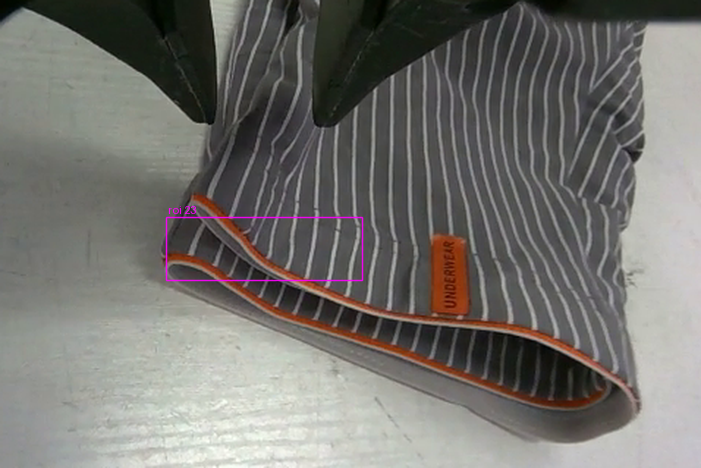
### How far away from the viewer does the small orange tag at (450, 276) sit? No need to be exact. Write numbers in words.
seventeen centimetres

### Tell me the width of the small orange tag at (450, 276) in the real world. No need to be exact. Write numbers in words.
one centimetre

